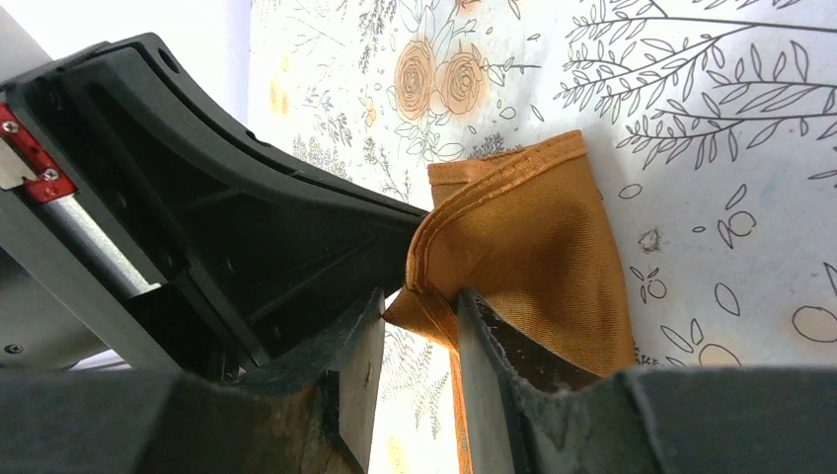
The Euclidean distance from the gripper fingertips to the cloth at (512, 239) is 0.038 m.
